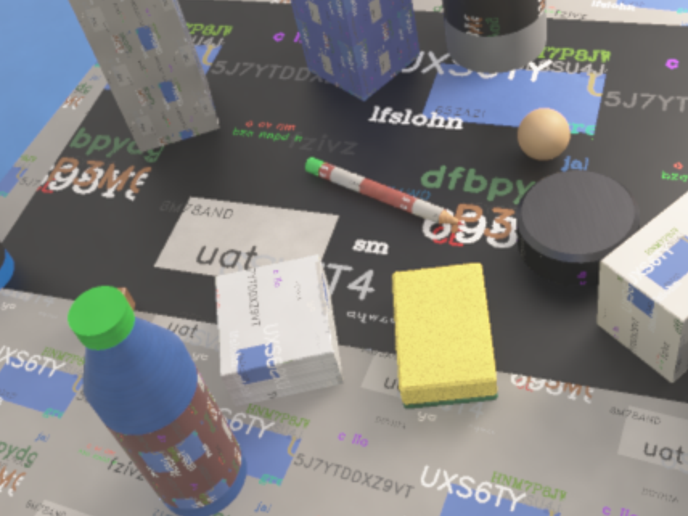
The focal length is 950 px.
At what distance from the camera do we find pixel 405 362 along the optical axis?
2.008 ft

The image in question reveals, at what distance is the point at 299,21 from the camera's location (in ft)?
2.64

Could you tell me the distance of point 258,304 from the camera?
64.5cm

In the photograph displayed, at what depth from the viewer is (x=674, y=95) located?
0.76 metres

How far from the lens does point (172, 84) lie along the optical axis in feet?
2.55

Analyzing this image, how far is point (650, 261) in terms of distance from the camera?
57.5 cm

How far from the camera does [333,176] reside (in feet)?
2.46

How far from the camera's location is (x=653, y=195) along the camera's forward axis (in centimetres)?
69.5

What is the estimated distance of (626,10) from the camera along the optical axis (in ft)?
2.73

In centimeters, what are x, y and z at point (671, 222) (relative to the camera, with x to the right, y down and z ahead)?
(20.6, -2.2, 59.0)

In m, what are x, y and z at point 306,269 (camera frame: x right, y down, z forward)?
(-0.026, 0.008, 0.657)
